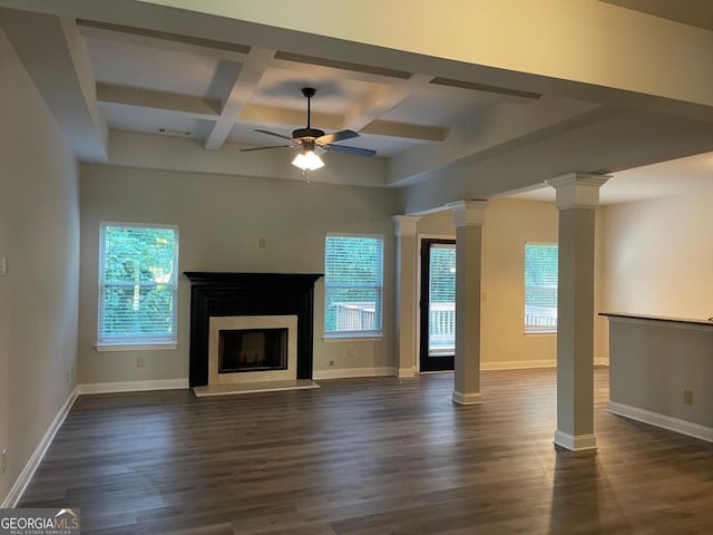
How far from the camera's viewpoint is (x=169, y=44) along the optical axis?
128 inches

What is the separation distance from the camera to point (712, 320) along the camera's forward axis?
5.09m

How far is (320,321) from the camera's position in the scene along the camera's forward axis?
23.8ft

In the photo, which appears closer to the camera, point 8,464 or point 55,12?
point 55,12

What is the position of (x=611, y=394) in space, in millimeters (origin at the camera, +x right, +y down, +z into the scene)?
(2792, 1387, 5742)

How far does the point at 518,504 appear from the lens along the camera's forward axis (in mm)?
3316

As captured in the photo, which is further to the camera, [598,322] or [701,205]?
[598,322]

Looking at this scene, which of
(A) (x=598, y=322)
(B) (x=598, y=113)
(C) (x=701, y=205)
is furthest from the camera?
(A) (x=598, y=322)

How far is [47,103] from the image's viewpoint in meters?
3.79

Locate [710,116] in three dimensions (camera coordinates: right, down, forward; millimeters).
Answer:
(1980, -845, 2930)

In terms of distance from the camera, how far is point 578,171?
4.34m

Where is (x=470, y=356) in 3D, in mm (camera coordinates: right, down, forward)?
(1299, 1008, 5957)

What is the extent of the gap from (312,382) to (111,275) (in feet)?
9.22

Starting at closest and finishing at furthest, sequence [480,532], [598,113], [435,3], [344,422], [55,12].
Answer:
[55,12]
[435,3]
[480,532]
[598,113]
[344,422]

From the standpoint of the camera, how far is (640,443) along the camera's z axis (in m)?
4.63

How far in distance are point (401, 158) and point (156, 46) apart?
158 inches

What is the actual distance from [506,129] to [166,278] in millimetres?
4347

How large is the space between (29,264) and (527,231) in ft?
23.2

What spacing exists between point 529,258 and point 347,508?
630 cm

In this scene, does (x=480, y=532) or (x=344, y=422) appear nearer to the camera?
(x=480, y=532)

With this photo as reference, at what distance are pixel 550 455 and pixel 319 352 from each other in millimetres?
3649

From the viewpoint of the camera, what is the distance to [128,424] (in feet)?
16.2

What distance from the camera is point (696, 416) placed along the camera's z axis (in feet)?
16.0
